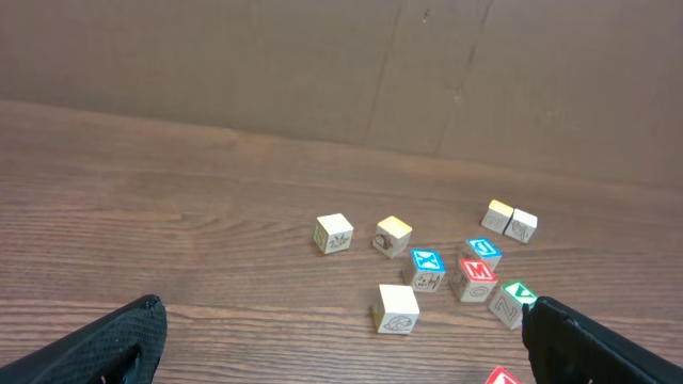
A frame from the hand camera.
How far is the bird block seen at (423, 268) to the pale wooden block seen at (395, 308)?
6.5 cm
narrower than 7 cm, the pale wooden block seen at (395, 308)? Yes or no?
Yes
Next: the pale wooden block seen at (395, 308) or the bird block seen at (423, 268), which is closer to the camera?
The pale wooden block
